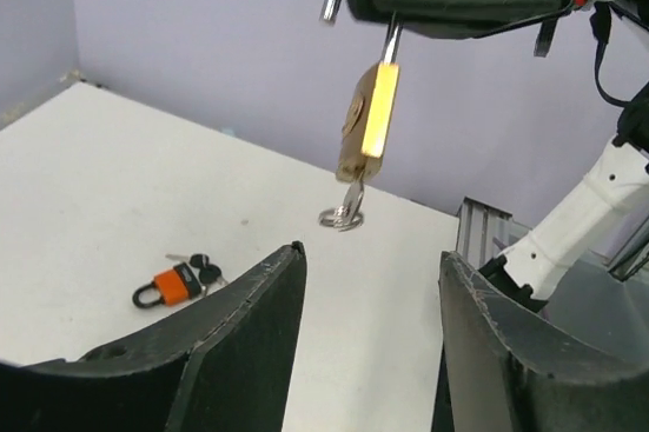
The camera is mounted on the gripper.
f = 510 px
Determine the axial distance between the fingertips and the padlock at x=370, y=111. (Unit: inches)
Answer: 1.6 in.
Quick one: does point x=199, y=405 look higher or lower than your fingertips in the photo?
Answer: Lower.
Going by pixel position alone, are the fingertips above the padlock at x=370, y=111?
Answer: No.
